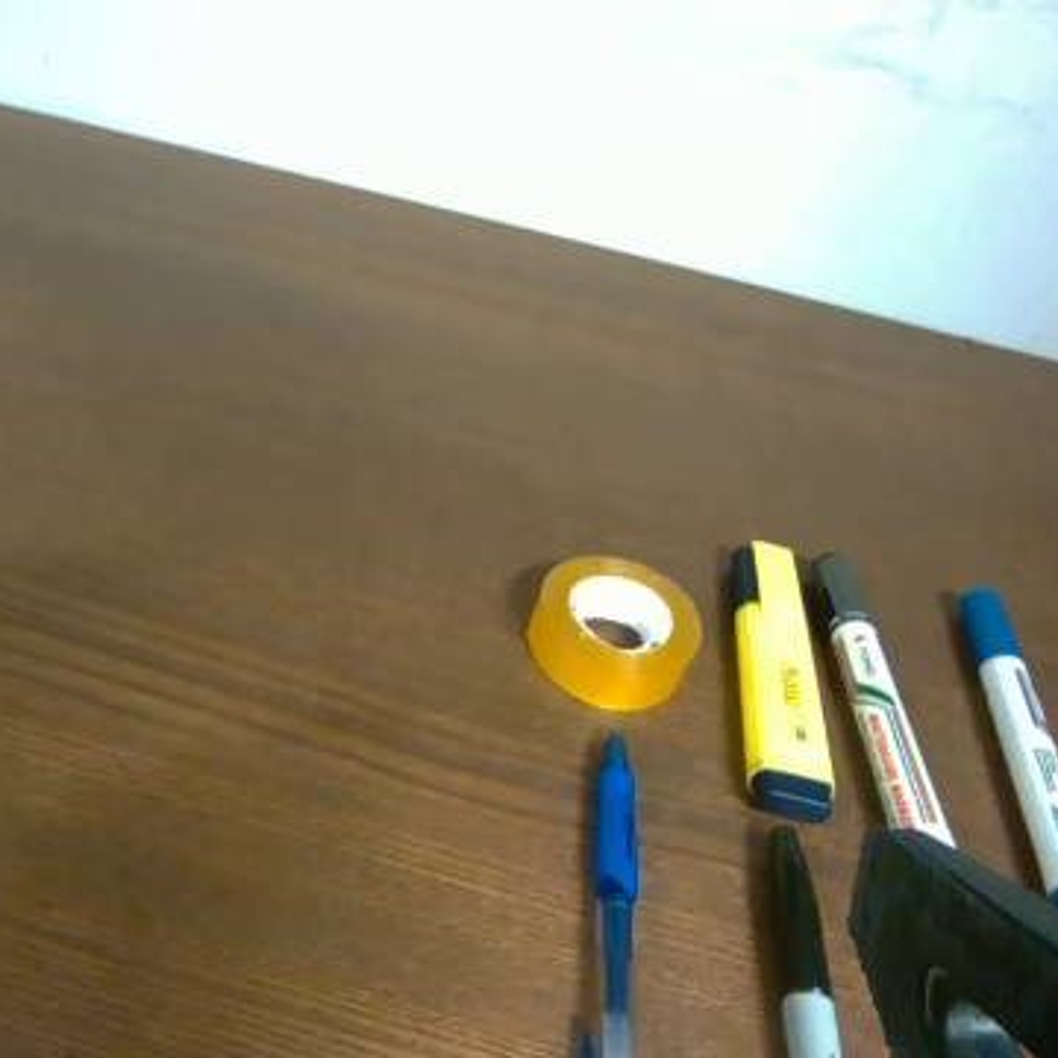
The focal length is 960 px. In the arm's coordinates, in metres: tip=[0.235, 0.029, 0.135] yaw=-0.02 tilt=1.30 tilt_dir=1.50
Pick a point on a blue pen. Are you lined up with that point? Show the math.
Blue pen: pixel (618, 841)
Going straight down, the gripper lands: below the image
Gap right in the image ≈ 0.082 m
Gap up in the image ≈ 0.094 m
Image right, in the arm's axes = (cos(yaw), sin(yaw)) = (cos(-0.02), sin(-0.02)) = (1.000, -0.020)
Image up, in the arm's axes = (-sin(yaw), cos(yaw)) = (0.020, 1.000)
Move = gap right × image right + gap up × image up = 0.082 × (1.000, -0.020) + 0.094 × (0.020, 1.000) = (0.084, 0.092) m
Goal = tip + move = (0.235, 0.029) + (0.084, 0.092) = (0.319, 0.121) m
Length of the move = √(0.084² + 0.092²) = 0.125 m
Lined up (within 0.02 m)? 0.125 ≥ 0.02, so no
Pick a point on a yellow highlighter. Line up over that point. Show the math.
Yellow highlighter: pixel (786, 739)
Going straight down, the gripper lands: below the image
Gap right in the image ≈ 0.141 m
Gap up in the image ≈ 0.133 m
Image right, in the arm's axes = (cos(yaw), sin(yaw)) = (cos(-0.02), sin(-0.02)) = (1.000, -0.020)
Image up, in the arm's axes = (-sin(yaw), cos(yaw)) = (0.020, 1.000)
Move = gap right × image right + gap up × image up = 0.141 × (1.000, -0.020) + 0.133 × (0.020, 1.000) = (0.144, 0.130) m
Goal = tip + move = (0.235, 0.029) + (0.144, 0.130) = (0.379, 0.159) m
Length of the move = √(0.144² + 0.130²) = 0.194 m
Lined up already (within 0.02 m)? 0.194 ≥ 0.02, so no
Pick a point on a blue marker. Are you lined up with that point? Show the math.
Blue marker: pixel (1053, 818)
Going straight down, the gripper lands: below the image
Gap right in the image ≈ 0.222 m
Gap up in the image ≈ 0.112 m
Image right, in the arm's axes = (cos(yaw), sin(yaw)) = (cos(-0.02), sin(-0.02)) = (1.000, -0.020)
Image up, in the arm's axes = (-sin(yaw), cos(yaw)) = (0.020, 1.000)
Move = gap right × image right + gap up × image up = 0.222 × (1.000, -0.020) + 0.112 × (0.020, 1.000) = (0.224, 0.108) m
Goal = tip + move = (0.235, 0.029) + (0.224, 0.108) = (0.459, 0.137) m
Length of the move = √(0.224² + 0.108²) = 0.249 m
Lined up (within 0.02 m)? 0.249 ≥ 0.02, so no
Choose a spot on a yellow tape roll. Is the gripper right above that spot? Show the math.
Yellow tape roll: pixel (603, 592)
Going straight down, the gripper lands: below the image
Gap right in the image ≈ 0.091 m
Gap up in the image ≈ 0.188 m
Image right, in the arm's axes = (cos(yaw), sin(yaw)) = (cos(-0.02), sin(-0.02)) = (1.000, -0.020)
Image up, in the arm's axes = (-sin(yaw), cos(yaw)) = (0.020, 1.000)
Move = gap right × image right + gap up × image up = 0.091 × (1.000, -0.020) + 0.188 × (0.020, 1.000) = (0.095, 0.186) m
Goal = tip + move = (0.235, 0.029) + (0.095, 0.186) = (0.330, 0.215) m
Length of the move = √(0.095² + 0.186²) = 0.209 m
Lined up (within 0.02 m)? 0.209 ≥ 0.02, so no
